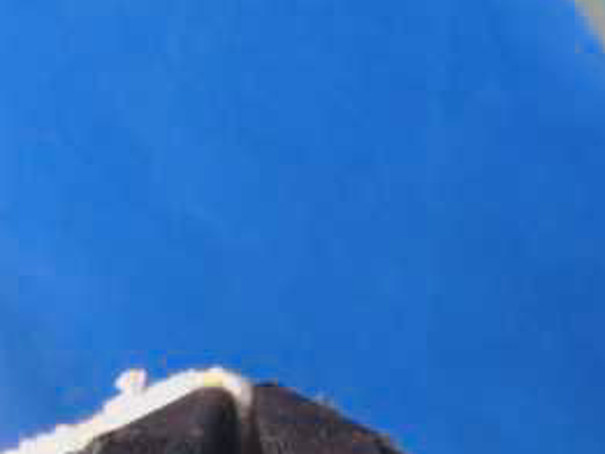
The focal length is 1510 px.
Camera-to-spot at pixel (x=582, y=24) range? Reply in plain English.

From where the picture was taken, the spot at pixel (x=582, y=24) is about 0.330 m away.

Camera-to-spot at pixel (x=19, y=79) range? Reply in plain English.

From where the picture was taken, the spot at pixel (x=19, y=79) is about 0.318 m away.

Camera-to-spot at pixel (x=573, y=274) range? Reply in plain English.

From where the picture was taken, the spot at pixel (x=573, y=274) is about 0.300 m away.

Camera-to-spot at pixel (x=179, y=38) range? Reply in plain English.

From where the picture was taken, the spot at pixel (x=179, y=38) is about 0.324 m away.

